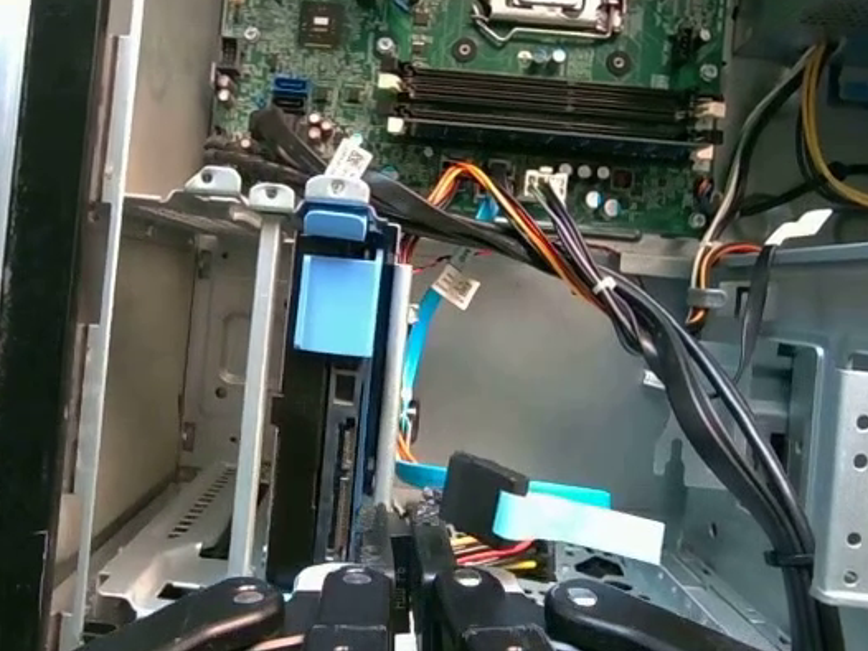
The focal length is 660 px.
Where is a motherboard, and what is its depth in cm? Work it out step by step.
Pixel: (522, 25)
Endpoints: (222, 29), (722, 58)
Apparent size = √((722 - 222)² + (58 - 29)²) = 501 px
Actual size ≈ 24.4 cm
Distance = focal length × actual size / apparent size = 660 × 24.4 / 501 = 32.1 cm
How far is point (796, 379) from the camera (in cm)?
30.8
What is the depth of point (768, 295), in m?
0.255
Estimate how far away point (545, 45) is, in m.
0.315
